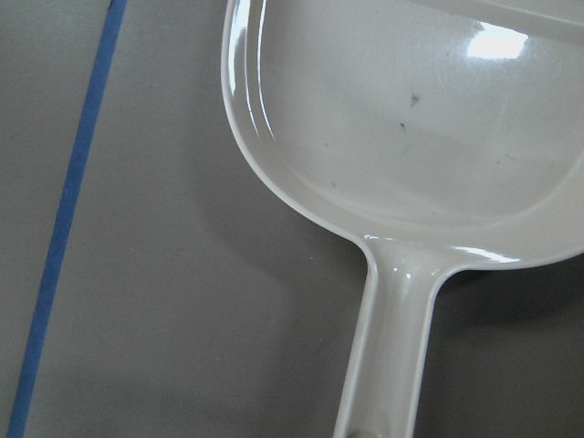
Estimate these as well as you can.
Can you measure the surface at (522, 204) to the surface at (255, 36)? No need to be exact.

Approximately 181 millimeters.

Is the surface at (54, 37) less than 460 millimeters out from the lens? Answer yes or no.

Yes.

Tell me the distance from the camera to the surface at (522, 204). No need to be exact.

Approximately 241 millimeters.

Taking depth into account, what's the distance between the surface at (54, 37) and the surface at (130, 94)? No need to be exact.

Approximately 57 millimeters.

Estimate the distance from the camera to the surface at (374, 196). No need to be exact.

Approximately 242 millimeters.

